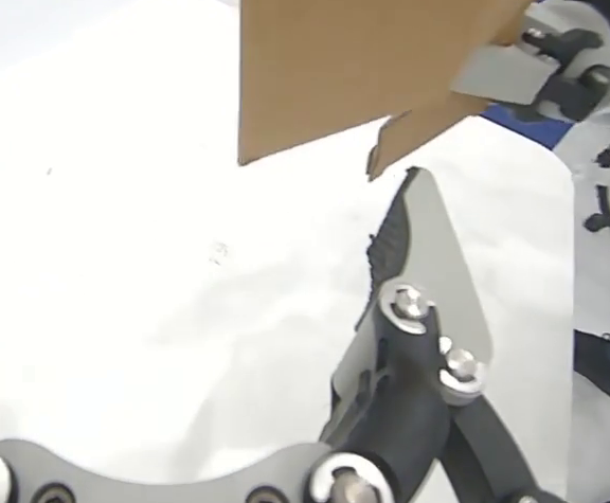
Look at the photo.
Between the spot at column 81, row 357 and the spot at column 581, row 454, the greater distance from the camera belongs to the spot at column 581, row 454.
A string stretched from the spot at column 581, row 454 to the spot at column 250, row 362 would measure 114.7cm.
The direct distance between the spot at column 82, row 233 and the spot at column 181, row 207 works out to 9.4cm.
